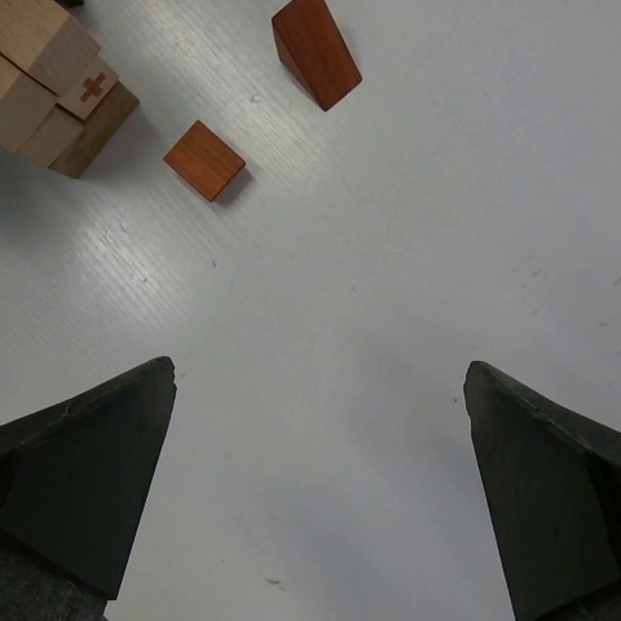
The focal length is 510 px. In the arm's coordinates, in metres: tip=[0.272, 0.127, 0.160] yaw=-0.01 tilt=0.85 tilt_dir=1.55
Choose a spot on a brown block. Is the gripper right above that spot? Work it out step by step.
Brown block: pixel (313, 51)
Spot straight below the gripper: (326, 331)
Error right in the image ≈ -0.006 m
Error up in the image ≈ 0.152 m
Image right, in the arm's axes = (cos(yaw), sin(yaw)) = (cos(-0.01), sin(-0.01)) = (1.000, -0.010)
Image up, in the arm's axes = (-sin(yaw), cos(yaw)) = (0.010, 1.000)
Move = error right · image right + error up · image up = -0.006 · (1.000, -0.010) + 0.152 · (0.010, 1.000) = (-0.004, 0.152) m
Goal = tip + move = (0.272, 0.127) + (-0.004, 0.152) = (0.268, 0.279) m
Length of the move = √((-0.004)² + 0.152²) = 0.152 m
Lined up (within 0.02 m)? 0.152 ≥ 0.02, so no
